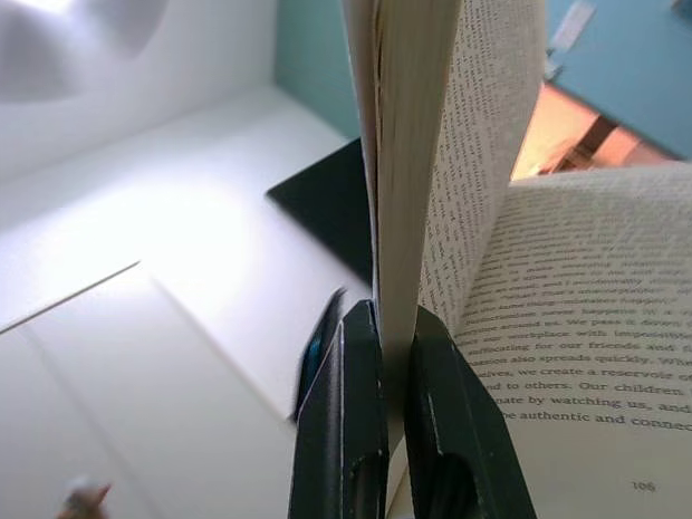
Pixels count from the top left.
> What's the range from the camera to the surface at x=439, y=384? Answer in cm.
It's 7.3 cm away.
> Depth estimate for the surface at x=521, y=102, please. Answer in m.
Its depth is about 0.190 m.
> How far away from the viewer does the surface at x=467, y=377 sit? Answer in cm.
Estimated at 7.5 cm.
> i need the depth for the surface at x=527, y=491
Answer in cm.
6.1 cm from the camera.
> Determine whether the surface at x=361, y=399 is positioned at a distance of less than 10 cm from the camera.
Yes
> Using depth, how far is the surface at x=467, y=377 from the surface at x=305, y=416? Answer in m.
My estimate is 0.027 m.
